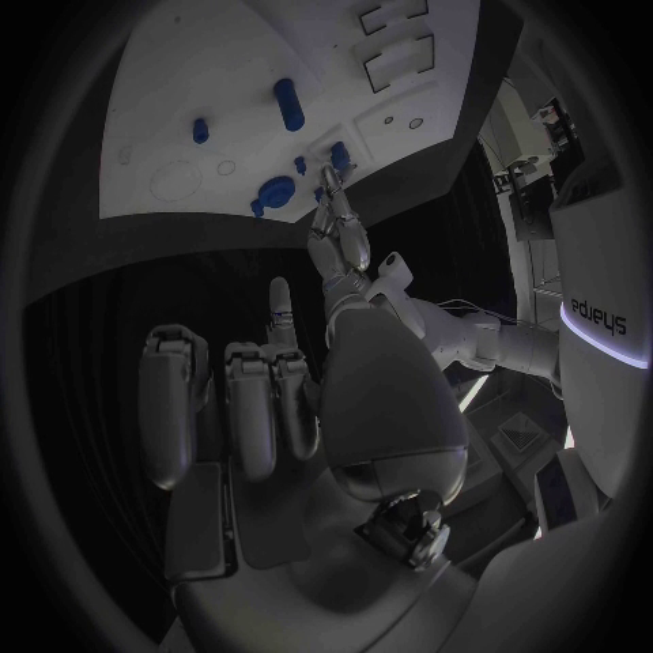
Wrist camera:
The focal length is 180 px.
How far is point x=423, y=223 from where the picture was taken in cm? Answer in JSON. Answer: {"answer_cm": 115}
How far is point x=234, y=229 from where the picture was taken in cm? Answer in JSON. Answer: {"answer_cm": 33}
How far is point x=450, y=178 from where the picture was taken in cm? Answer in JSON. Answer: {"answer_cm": 41}
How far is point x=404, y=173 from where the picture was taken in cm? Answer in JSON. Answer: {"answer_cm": 34}
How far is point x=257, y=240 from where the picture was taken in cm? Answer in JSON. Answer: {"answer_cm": 45}
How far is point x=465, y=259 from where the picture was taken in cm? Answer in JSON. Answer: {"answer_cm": 110}
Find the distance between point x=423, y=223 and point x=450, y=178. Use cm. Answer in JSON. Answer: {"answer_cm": 85}
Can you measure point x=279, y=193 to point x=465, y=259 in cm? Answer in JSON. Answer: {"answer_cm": 145}
